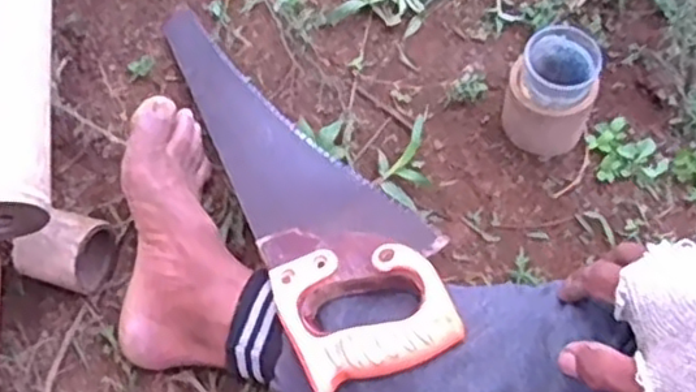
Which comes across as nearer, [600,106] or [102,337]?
[102,337]

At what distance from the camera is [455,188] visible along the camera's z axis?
0.758m

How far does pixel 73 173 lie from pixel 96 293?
125mm

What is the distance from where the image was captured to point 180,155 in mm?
705

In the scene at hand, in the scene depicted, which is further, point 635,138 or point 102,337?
point 635,138

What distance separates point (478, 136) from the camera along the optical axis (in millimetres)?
789

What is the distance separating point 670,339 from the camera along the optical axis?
1.454 feet

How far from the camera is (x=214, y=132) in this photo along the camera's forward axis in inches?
28.79

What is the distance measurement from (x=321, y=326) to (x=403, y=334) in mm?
75

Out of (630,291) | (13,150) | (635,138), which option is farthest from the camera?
(635,138)

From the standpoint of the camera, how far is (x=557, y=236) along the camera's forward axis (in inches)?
29.20

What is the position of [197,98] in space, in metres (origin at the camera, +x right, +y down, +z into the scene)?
(-0.139, -0.090, 0.759)

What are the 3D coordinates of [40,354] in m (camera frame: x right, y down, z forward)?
(-0.256, 0.133, 0.693)

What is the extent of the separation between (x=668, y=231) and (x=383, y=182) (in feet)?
0.872

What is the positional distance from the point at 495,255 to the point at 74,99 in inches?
16.61

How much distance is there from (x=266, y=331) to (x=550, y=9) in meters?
0.448

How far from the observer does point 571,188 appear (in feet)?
2.512

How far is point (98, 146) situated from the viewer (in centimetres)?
77.9

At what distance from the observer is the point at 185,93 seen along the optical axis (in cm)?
79.1

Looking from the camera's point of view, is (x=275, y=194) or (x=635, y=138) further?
(x=635, y=138)

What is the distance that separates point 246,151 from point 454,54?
258 millimetres

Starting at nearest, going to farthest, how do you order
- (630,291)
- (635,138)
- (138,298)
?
1. (630,291)
2. (138,298)
3. (635,138)

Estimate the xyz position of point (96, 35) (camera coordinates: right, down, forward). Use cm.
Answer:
(-24.8, -15.8, 81.9)
